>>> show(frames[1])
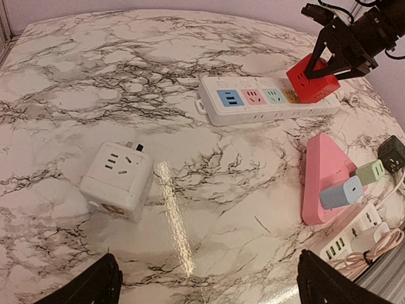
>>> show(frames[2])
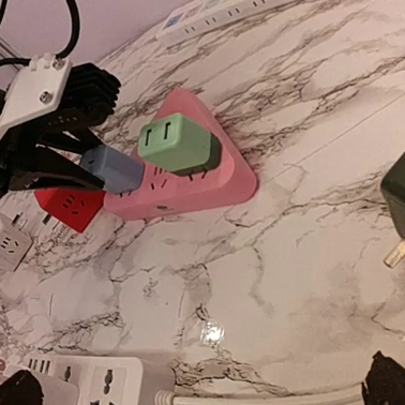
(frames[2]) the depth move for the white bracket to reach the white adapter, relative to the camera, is farther
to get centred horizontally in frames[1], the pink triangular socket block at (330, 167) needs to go left.
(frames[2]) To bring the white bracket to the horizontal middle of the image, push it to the right.
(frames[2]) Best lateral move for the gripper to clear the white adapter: right.
